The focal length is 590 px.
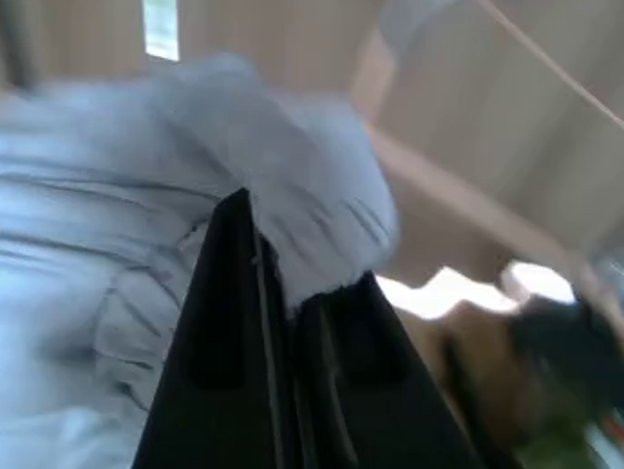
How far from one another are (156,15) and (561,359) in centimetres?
75.3

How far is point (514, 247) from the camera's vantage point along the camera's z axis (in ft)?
4.50

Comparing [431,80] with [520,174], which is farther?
[520,174]

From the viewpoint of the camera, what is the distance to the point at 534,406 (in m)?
0.94

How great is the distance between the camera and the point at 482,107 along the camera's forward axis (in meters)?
1.01

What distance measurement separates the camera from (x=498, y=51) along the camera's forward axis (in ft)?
3.04

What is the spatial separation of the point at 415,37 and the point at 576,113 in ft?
1.21

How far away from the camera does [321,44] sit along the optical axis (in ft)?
2.75

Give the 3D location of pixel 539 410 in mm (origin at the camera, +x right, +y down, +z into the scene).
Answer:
(330, 259, 924)

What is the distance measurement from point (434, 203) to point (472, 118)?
0.21 m

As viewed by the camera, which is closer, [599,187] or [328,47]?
[328,47]

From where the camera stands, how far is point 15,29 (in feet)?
2.35

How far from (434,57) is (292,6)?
24.3 cm

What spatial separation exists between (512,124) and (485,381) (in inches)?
20.92

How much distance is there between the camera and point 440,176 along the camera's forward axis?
3.668 feet

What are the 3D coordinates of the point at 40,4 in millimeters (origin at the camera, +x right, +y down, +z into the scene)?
(-341, -290, 702)

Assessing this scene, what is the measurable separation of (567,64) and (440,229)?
0.40 m

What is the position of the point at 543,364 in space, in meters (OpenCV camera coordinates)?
(0.338, 0.193, 0.932)

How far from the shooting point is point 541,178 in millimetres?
1191

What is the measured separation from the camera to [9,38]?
0.72 metres
